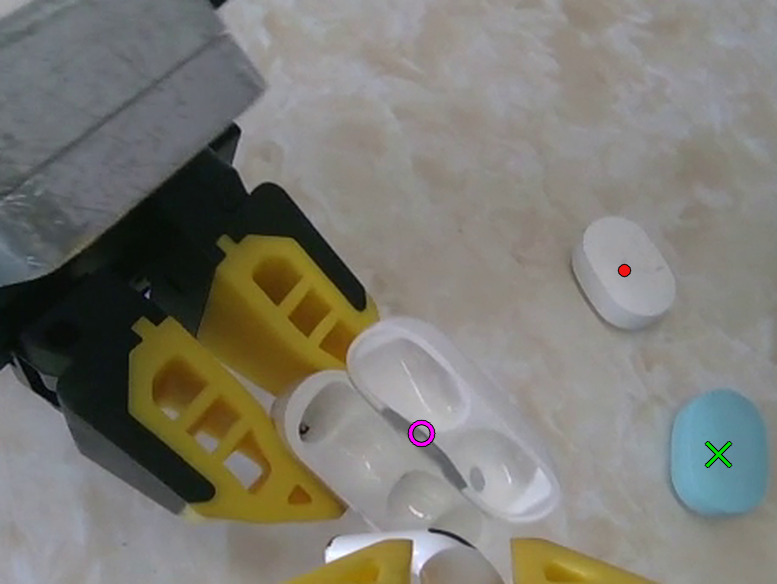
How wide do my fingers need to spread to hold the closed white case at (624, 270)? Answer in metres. 0.044 m
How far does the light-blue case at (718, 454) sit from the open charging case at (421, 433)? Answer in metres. 0.207 m
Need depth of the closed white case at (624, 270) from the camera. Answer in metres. 0.336 m
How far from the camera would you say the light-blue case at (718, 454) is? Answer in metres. 0.306 m
